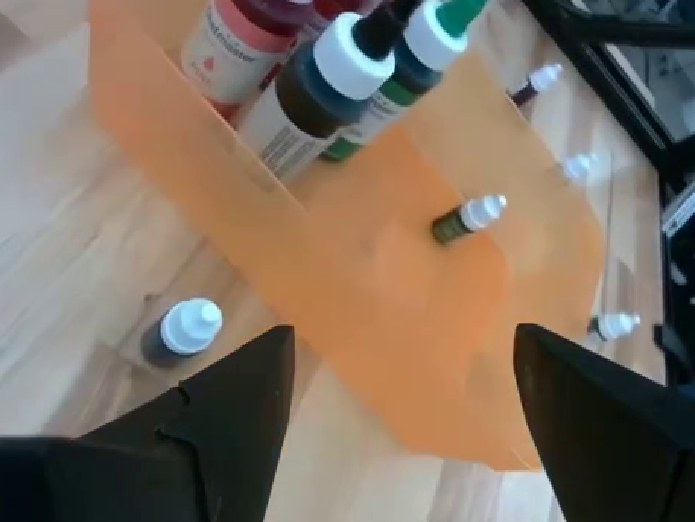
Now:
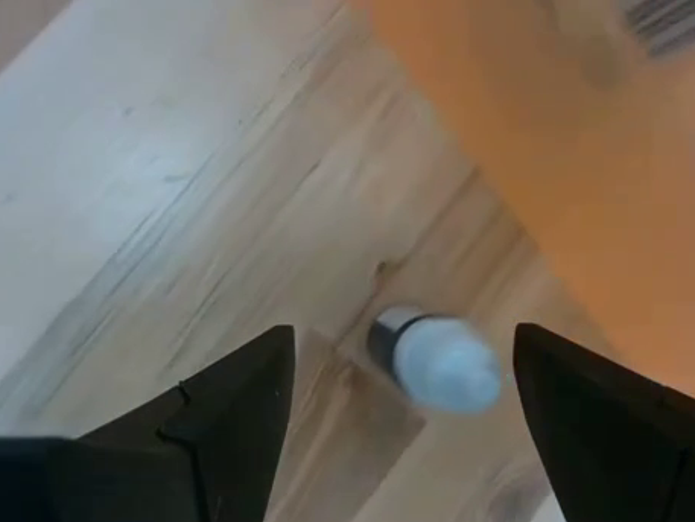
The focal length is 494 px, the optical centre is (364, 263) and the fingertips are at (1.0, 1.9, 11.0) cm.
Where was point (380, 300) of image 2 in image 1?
[147, 319]
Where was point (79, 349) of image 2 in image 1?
out of view
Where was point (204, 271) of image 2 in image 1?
[10, 306]
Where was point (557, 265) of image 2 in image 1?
[263, 295]
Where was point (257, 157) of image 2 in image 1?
[52, 231]
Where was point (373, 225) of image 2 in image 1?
[139, 272]
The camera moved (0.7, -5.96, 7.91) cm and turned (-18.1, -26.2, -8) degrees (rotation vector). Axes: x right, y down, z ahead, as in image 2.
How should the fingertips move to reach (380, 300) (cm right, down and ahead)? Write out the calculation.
Match in image 1: (147, 319)
Lens distortion: small
Without the rotation = (147, 319) rotated by (18.1, 26.2, 8) degrees = (390, 147)
Disparity in y = 147 - 300 = -153 px
Pixels from centre = 147 - 263 = -116 px
Depth = (focal length · move down - pixels from centre · move ahead) / disparity = (494 · (-5.96) - (-116) · 7.91) / (-153) = (-2944.24 - (-917.56)) / (-153) = -2026.68 / (-153) = 13.2 cm
Right of the camera = (x - centre x) · depth / focal length = (380 - 364) · 13.2 / 494 = 0.4 cm
Down from the camera = (y - centre y) · depth / focal length = (300 - 263) · 13.2 / 494 = 1.0 cm
Offset = (right, down, depth) - fingertips = (0.4, 1.0, 13.2) - (1.0, 1.9, 11.0) = (-0.6, -0.9, 2.2) cm
Between the fingers? no
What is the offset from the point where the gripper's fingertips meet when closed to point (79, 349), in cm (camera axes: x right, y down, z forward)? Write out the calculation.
Match in image 1: out of view, so can't triangulate
Estimated depth ≈ 11.7 cm
Right of the camera = (x - centre x) · depth / focal length = (79 - 364) · 11.7 / 494 = -6.8 cm
Down from the camera = (y - centre y) · depth / focal length = (349 - 263) · 11.7 / 494 = 2.0 cm
Offset = (right, down, depth) - fingertips = (-6.8, 2.0, 11.7) - (1.0, 1.9, 11.0) = (-7.8, 0.1, 0.7) cm
Between the fingers? no
